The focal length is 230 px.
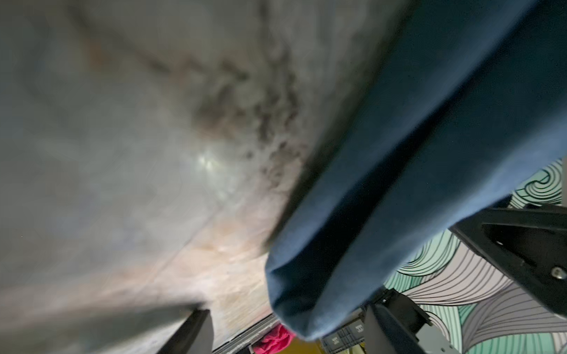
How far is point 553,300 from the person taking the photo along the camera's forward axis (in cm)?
15.6

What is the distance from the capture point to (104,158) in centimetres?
3.0

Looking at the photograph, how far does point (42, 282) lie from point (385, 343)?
0.287 feet

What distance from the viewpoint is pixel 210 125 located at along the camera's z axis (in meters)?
0.04

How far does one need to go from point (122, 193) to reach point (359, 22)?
4.3 centimetres

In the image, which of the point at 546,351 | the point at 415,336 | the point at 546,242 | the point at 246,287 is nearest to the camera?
the point at 246,287

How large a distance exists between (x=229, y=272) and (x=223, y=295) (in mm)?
25

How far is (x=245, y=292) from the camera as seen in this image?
0.12 metres

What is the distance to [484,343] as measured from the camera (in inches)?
23.56

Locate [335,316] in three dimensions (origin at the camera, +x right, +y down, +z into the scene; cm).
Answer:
(1.7, 4.2, 7.4)

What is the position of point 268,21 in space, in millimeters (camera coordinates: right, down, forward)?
(-2, -18, 30)

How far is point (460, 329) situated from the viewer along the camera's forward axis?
2.081 feet

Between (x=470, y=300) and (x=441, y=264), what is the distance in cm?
10.4

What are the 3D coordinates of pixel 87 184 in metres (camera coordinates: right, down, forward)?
(-0.026, 0.001, 0.032)

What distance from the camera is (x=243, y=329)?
23.7cm

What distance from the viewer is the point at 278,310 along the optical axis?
8.4 cm

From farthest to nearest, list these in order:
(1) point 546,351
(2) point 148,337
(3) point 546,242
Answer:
(1) point 546,351 → (3) point 546,242 → (2) point 148,337

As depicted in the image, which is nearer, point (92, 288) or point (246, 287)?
point (92, 288)

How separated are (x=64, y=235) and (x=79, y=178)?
0.01m

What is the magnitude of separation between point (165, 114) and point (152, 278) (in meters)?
0.04

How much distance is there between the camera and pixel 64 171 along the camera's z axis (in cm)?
2.9

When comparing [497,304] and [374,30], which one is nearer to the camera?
[374,30]

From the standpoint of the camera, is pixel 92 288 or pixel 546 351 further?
pixel 546 351
